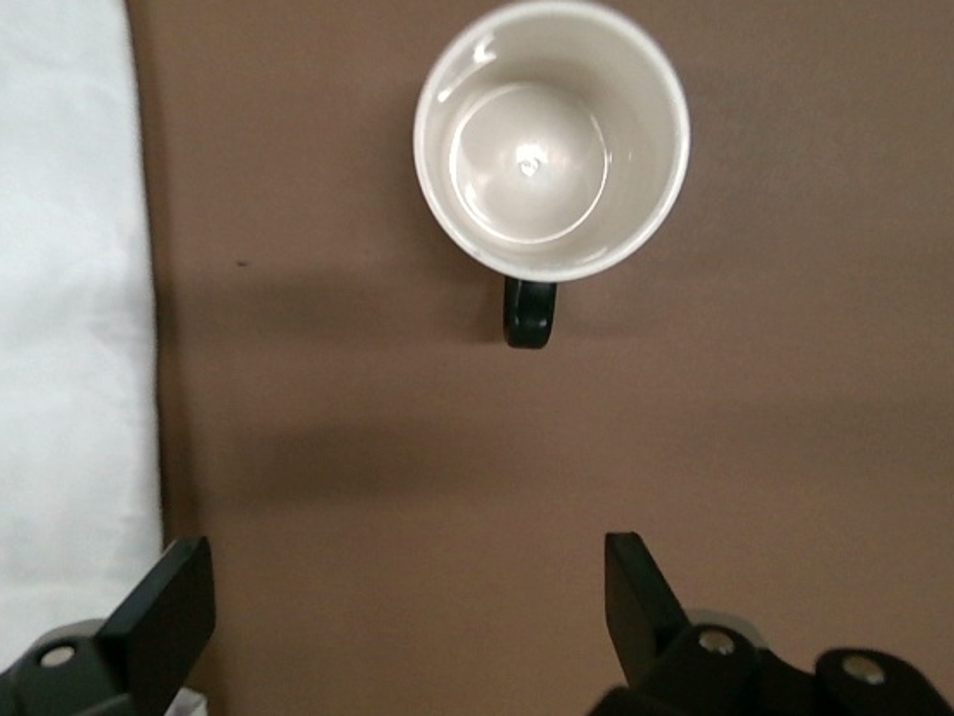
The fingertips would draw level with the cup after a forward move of 16 centimetres.
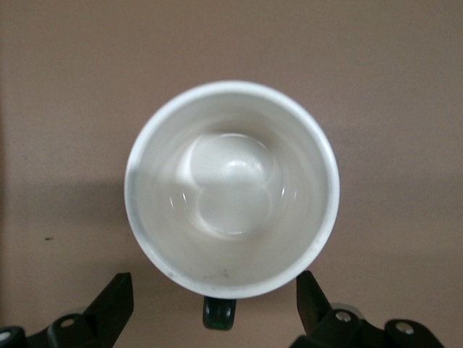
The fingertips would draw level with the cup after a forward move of 4 centimetres.
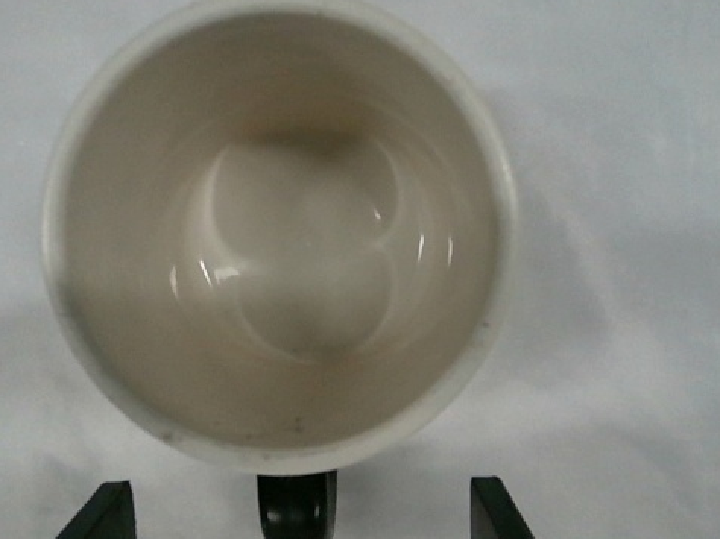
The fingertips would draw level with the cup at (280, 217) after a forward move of 3 centimetres.
